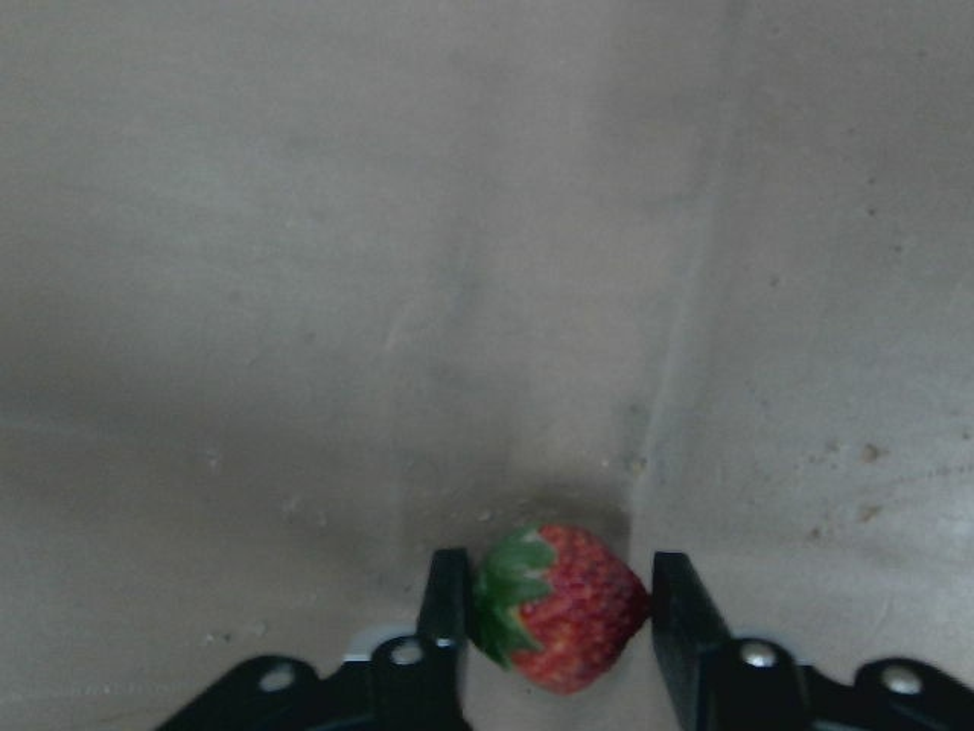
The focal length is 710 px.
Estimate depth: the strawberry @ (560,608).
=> The camera sees the strawberry @ (560,608) at a depth of 13.4 centimeters.
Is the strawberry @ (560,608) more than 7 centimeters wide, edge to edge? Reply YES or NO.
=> NO
